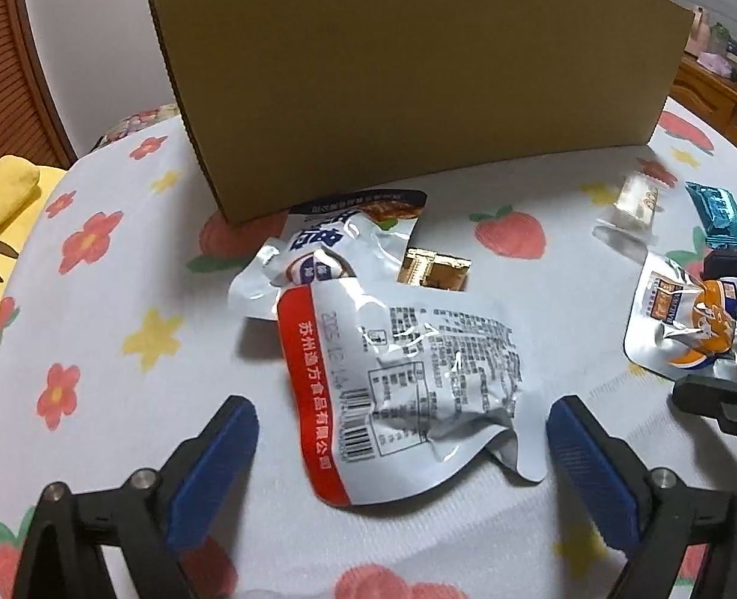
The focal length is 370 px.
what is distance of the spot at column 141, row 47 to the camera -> Approximately 127.6 centimetres.
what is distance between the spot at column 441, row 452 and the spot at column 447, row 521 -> Close to 2.3 centimetres.
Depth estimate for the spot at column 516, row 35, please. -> About 12.6 centimetres.
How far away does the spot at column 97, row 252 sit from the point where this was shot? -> It's about 17.9 centimetres away.
